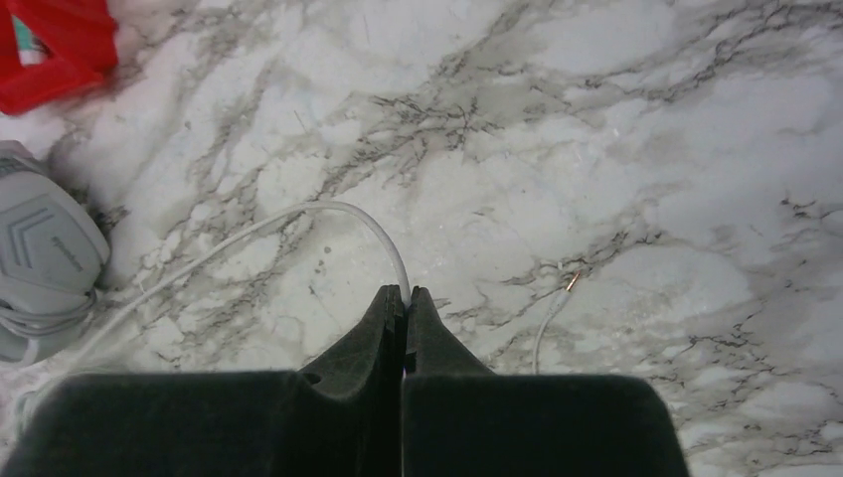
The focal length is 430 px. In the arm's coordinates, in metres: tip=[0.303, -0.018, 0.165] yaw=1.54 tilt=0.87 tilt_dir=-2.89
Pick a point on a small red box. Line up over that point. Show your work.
Small red box: pixel (72, 24)
Going straight down, the gripper lands at: (488, 258)
Error right in the picture: about -0.323 m
Error up in the picture: about 0.184 m
Picture right, in the arm's axes = (cos(yaw), sin(yaw)) = (cos(1.54), sin(1.54)) = (0.031, 1.000)
Picture up, in the arm's axes = (-sin(yaw), cos(yaw)) = (-1.000, 0.031)
Move = error right * picture right + error up * picture up = -0.323 * (0.031, 1.000) + 0.184 * (-1.000, 0.031) = (-0.194, -0.317) m
Target = tip + move = (0.303, -0.018) + (-0.194, -0.317) = (0.109, -0.335) m
Distance to move = sqrt((-0.194)^2 + (-0.317)^2) = 0.372 m
Lined up already (within 0.02 m)? 0.372 >= 0.02, so no
